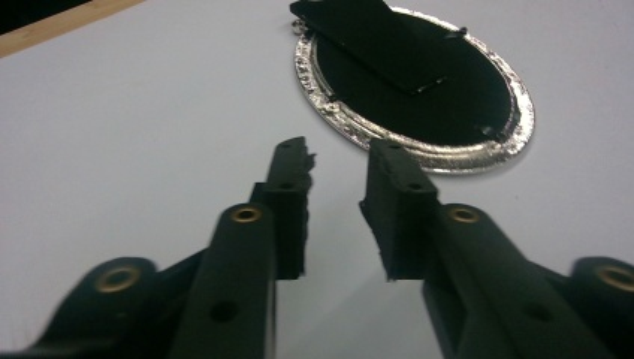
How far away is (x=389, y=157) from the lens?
9.6 centimetres

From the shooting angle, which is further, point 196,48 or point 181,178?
point 196,48

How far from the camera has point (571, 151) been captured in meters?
0.174

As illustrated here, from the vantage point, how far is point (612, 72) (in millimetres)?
206

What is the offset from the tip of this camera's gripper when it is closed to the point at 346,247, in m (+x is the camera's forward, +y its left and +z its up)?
(0.045, -0.009, -0.036)

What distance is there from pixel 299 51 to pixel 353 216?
0.142 m

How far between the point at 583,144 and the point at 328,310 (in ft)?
0.540

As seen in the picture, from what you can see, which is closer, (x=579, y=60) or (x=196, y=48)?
(x=579, y=60)

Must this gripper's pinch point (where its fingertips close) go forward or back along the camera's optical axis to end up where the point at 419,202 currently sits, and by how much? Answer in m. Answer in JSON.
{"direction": "back", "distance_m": 0.027}

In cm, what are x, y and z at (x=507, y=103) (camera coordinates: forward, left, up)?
(19.5, -11.5, 4.6)

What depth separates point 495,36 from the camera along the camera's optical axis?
23.7 cm

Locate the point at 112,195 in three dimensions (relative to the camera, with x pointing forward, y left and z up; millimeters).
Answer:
(180, 114, -9)

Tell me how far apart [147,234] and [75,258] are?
0.116 feet

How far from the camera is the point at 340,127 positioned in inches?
7.69

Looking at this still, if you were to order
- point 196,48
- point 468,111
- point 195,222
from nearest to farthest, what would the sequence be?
point 195,222, point 468,111, point 196,48

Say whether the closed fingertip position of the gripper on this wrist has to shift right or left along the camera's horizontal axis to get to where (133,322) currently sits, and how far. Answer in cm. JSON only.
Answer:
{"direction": "left", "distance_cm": 3.3}

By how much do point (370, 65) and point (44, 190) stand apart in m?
0.212

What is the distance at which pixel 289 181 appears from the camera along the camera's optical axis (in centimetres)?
8.5

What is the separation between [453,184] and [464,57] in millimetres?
104

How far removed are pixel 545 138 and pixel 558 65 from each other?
7.1cm

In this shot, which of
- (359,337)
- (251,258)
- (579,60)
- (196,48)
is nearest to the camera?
(251,258)

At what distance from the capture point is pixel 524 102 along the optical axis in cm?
19.7

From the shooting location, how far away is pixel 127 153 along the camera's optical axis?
19.9 centimetres

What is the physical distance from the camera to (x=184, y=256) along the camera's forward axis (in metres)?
0.155

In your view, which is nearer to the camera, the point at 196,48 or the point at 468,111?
the point at 468,111

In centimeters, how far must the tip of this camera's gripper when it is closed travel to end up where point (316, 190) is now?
6.6

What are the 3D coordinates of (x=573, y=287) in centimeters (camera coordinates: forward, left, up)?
(6.2, -5.0, -2.1)
